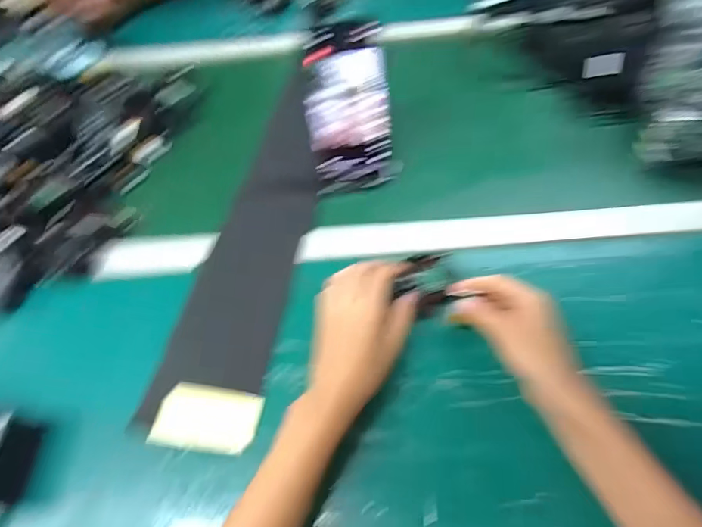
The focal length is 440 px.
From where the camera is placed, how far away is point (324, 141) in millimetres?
507

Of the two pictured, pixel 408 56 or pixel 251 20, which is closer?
pixel 408 56

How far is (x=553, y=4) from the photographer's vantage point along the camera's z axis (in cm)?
66.9

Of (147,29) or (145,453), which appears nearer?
(145,453)

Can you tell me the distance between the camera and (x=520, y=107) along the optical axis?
59.1cm

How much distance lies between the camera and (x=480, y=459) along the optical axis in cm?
35.9

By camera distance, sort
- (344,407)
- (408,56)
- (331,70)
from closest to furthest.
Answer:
(344,407) → (331,70) → (408,56)

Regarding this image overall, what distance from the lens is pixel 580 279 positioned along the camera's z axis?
455 millimetres

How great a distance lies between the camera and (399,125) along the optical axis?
0.64 meters

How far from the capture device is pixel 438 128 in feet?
2.06

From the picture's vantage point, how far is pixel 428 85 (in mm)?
631

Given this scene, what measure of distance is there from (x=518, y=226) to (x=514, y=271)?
96 mm

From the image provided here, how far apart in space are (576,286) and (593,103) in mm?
258

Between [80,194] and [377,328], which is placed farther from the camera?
[80,194]

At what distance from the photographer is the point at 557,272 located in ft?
1.51

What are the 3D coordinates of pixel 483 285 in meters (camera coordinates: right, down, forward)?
(0.115, 0.019, 0.378)

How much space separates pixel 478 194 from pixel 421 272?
9.23 inches

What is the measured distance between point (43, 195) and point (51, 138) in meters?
0.10

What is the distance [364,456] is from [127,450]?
8.05 inches

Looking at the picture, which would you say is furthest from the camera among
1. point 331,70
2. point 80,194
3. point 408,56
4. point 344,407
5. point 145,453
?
point 408,56

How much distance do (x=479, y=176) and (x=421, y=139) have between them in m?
0.10

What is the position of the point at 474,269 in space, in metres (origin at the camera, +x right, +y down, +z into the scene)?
(0.127, 0.007, 0.449)

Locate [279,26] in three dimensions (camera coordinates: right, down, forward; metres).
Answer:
(-0.131, -0.436, 0.801)
